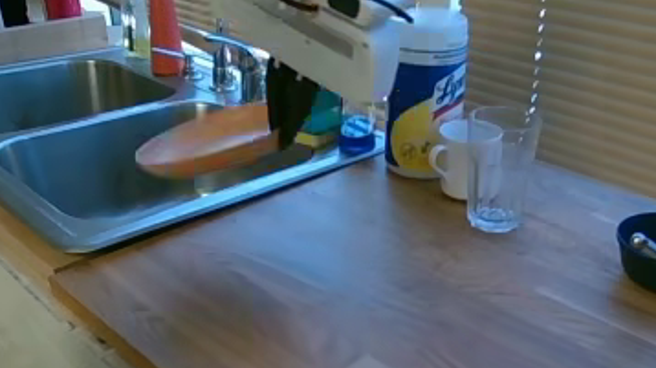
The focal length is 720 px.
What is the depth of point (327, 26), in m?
0.631
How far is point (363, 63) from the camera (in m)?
0.623
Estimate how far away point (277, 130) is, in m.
0.731
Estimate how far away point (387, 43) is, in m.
0.611
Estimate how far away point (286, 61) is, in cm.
68.1
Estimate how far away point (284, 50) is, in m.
0.666
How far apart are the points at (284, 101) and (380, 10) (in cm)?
16.0
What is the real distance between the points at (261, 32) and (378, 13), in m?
0.139
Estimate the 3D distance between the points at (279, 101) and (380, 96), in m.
0.123
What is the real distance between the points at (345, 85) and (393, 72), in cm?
4.4
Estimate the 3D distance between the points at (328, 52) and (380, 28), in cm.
5.8
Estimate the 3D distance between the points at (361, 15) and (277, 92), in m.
0.150
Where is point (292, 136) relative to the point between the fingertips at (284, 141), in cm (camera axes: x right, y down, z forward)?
0.9, -0.3, -1.5
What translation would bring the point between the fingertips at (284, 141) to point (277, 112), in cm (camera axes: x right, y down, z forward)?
-0.4, -2.4, -2.9
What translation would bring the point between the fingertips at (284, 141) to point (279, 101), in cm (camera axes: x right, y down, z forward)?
-0.1, -3.2, -3.8
